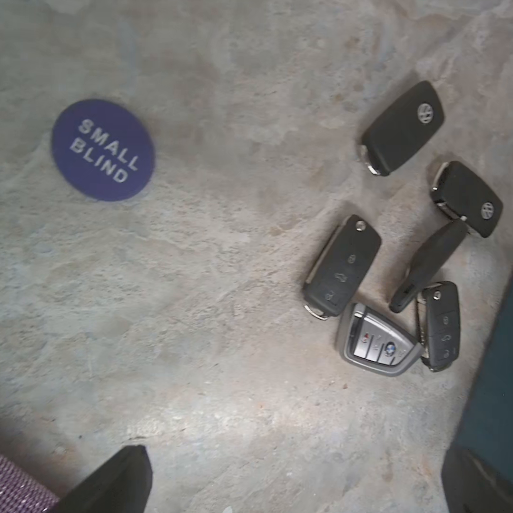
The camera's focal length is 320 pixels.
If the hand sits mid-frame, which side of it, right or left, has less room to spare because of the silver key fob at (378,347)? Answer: Right
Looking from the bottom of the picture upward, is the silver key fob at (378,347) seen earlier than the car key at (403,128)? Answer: Yes
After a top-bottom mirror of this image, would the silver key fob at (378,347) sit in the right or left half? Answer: Right
